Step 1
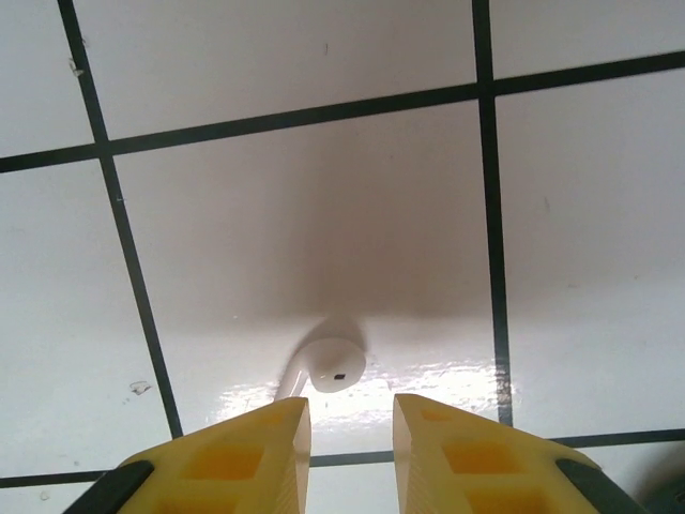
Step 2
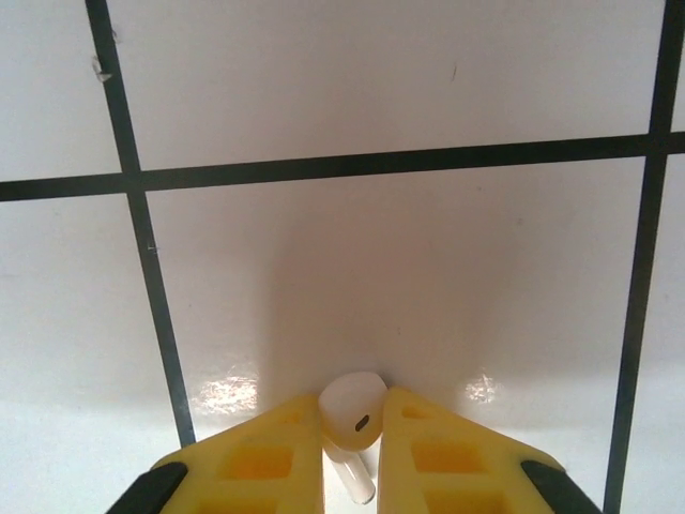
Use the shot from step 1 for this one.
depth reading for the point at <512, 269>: 11 centimeters
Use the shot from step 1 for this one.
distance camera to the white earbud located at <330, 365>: 12 centimeters
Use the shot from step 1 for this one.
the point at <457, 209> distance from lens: 11 centimeters
